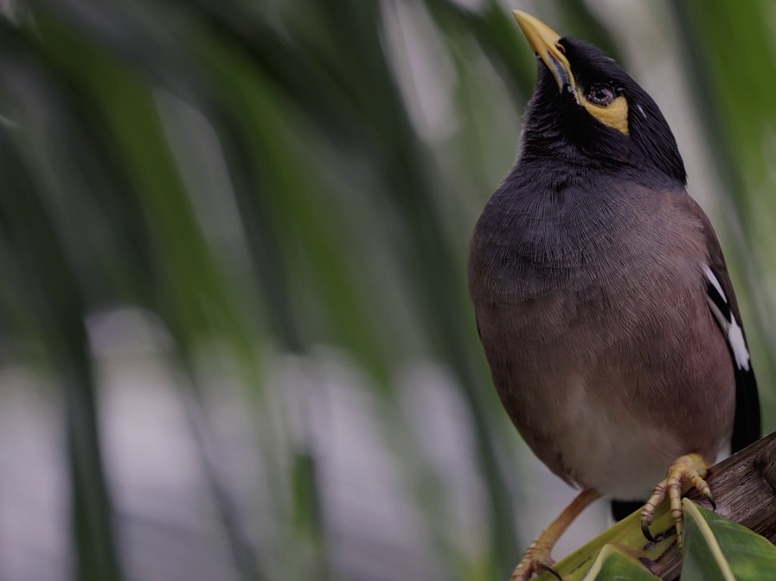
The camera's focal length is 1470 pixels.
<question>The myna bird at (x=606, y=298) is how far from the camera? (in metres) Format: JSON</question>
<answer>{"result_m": 0.423}</answer>
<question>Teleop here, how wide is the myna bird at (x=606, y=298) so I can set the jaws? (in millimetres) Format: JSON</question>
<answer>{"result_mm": 76}</answer>
